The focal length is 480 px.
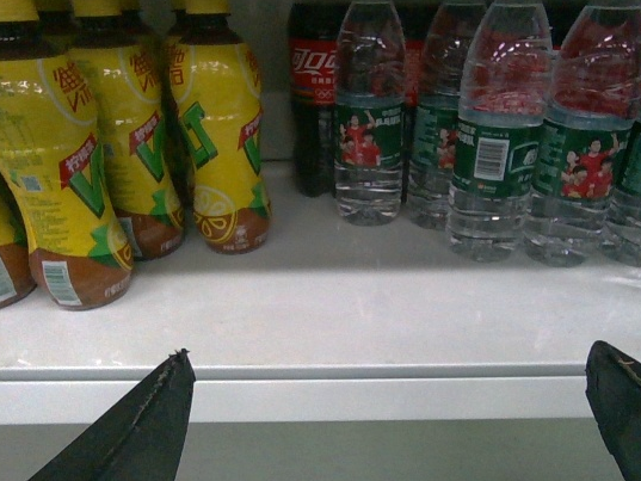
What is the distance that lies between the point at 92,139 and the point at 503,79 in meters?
0.28

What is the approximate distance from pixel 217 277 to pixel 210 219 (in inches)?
1.96

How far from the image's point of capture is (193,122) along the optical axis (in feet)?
1.20

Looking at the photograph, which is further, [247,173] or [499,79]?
[247,173]

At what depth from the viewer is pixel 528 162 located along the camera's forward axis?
360 millimetres

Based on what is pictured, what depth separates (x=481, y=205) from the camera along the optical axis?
0.38 m

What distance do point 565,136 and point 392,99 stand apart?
0.14m

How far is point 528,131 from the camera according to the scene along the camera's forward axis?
34.8cm

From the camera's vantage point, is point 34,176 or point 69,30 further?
point 69,30

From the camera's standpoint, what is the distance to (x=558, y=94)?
1.122 ft

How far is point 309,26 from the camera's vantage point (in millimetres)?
444

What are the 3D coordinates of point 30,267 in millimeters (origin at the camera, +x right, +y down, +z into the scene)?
(-215, 21, 366)

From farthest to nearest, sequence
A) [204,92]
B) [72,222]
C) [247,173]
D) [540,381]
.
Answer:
[247,173]
[204,92]
[72,222]
[540,381]

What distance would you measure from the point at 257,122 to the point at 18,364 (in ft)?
0.77

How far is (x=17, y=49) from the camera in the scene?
0.28m

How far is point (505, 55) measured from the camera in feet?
1.09

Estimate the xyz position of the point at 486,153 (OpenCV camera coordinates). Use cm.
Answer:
(12.4, -6.5, 35.8)

